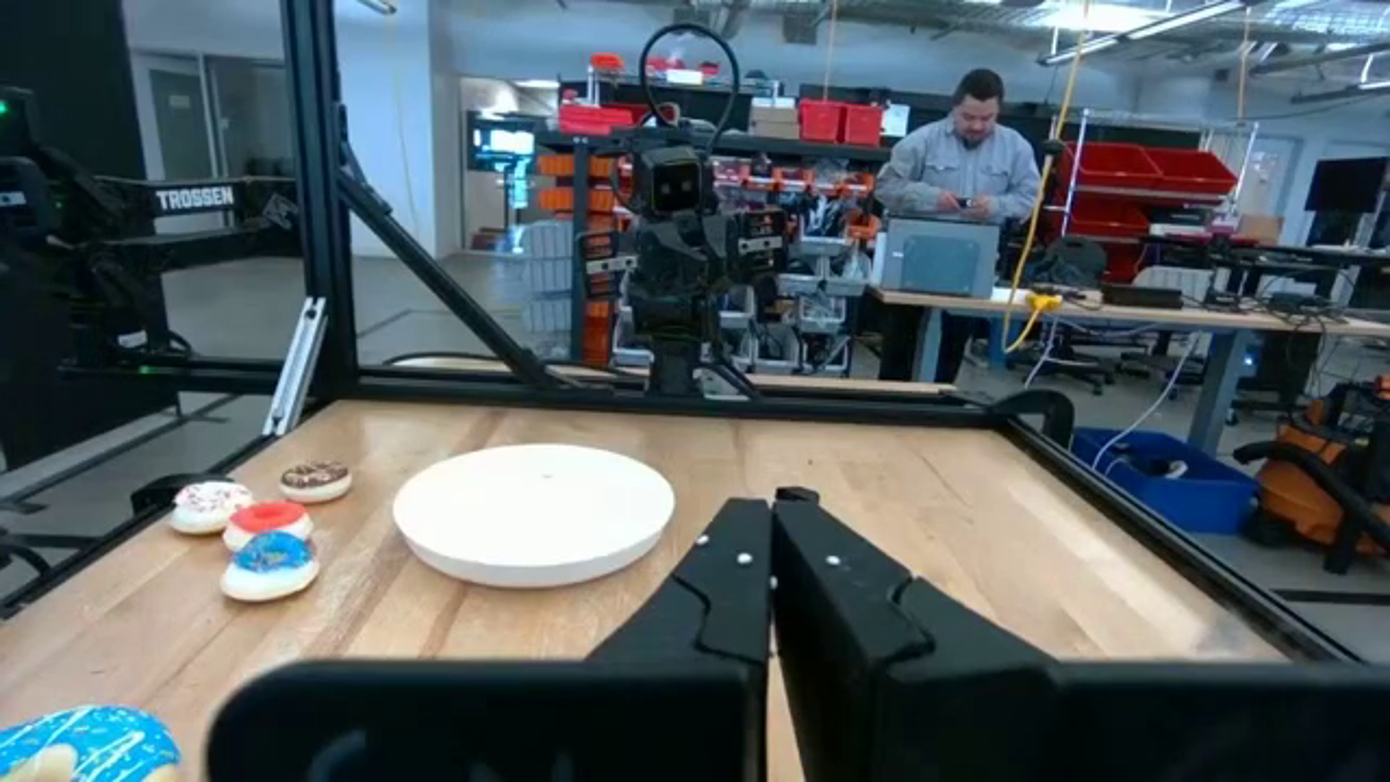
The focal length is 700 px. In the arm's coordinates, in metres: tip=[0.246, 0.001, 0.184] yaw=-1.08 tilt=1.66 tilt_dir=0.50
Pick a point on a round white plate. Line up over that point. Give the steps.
Round white plate: pixel (524, 513)
Going straight down, the gripper lands: below the picture
Error right in the picture ≈ -0.124 m
Error up in the picture ≈ 0.355 m
Picture right, in the arm's axes = (cos(yaw), sin(yaw)) = (cos(-1.08), sin(-1.08)) = (0.471, -0.882)
Picture up, in the arm's axes = (-sin(yaw), cos(yaw)) = (0.882, 0.471)
Move = error right * picture right + error up * picture up = -0.124 * (0.471, -0.882) + 0.355 * (0.882, 0.471) = (0.255, 0.277) m
Goal = tip + move = (0.246, 0.001) + (0.255, 0.277) = (0.501, 0.278) m
Distance to move = sqrt(0.255^2 + 0.277^2) = 0.377 m
Already lined up (within 0.02 m)? 0.377 >= 0.02, so no
